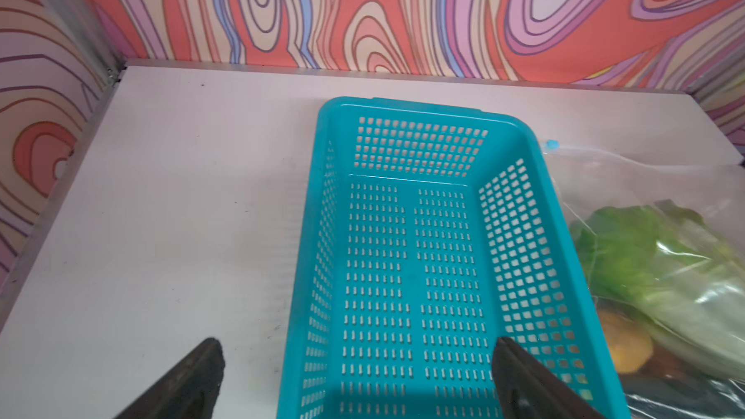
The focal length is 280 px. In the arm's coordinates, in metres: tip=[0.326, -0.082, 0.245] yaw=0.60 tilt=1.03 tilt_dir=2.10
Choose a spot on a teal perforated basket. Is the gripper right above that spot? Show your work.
Teal perforated basket: at (438, 260)
Spot straight below the gripper: (327, 374)
Offset right in the picture ~ 0.140 m
Offset up in the picture ~ 0.118 m
Picture right, in the arm's axes = (cos(yaw), sin(yaw)) = (cos(0.60), sin(0.60)) = (0.825, 0.565)
Picture up, in the arm's axes = (-sin(yaw), cos(yaw)) = (-0.565, 0.825)
Move = offset right * picture right + offset up * picture up = 0.140 * (0.825, 0.565) + 0.118 * (-0.565, 0.825) = (0.049, 0.176) m
Target = tip + move = (0.326, -0.082) + (0.049, 0.176) = (0.375, 0.094) m
Length of the move = sqrt(0.049**2 + 0.176**2) = 0.183 m
Lined up (within 0.02 m)? 0.183 >= 0.02, so no
